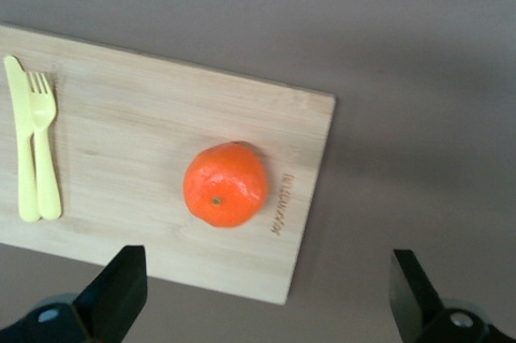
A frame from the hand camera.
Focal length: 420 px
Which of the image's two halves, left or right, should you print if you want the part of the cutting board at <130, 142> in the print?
left
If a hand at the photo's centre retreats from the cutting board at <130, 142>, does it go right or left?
right
